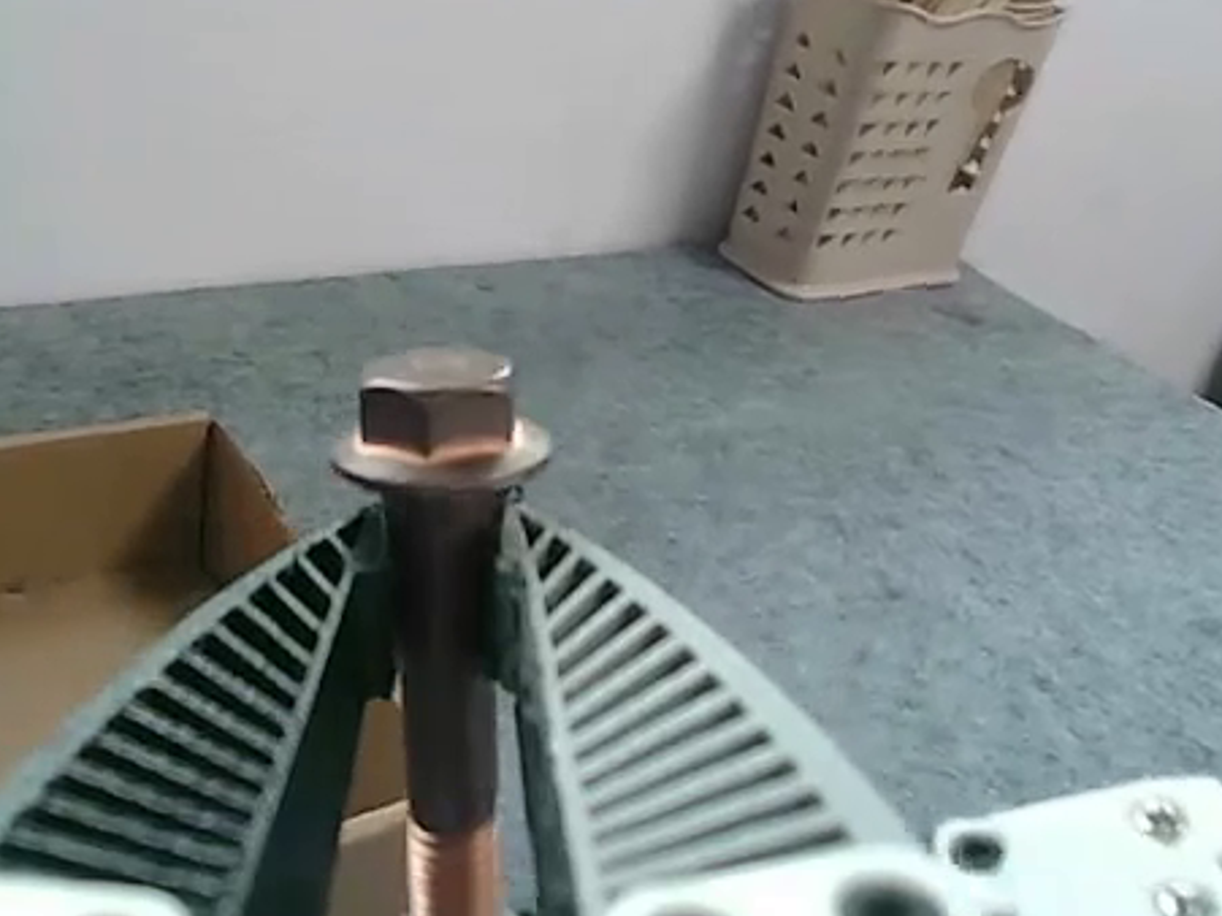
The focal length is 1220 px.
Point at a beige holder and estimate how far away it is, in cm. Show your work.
Location: (892, 109)
Opposite edges: (850, 294), (921, 13)
Apparent span = √((921 - 850)² + (294 - 13)²) = 290 px
True span ≈ 15.7 cm
Depth = focal length · true span / apparent span = 1220 · 15.7 / 290 = 66.0 cm
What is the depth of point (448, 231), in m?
0.605
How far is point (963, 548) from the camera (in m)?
0.475
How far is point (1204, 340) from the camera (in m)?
1.107
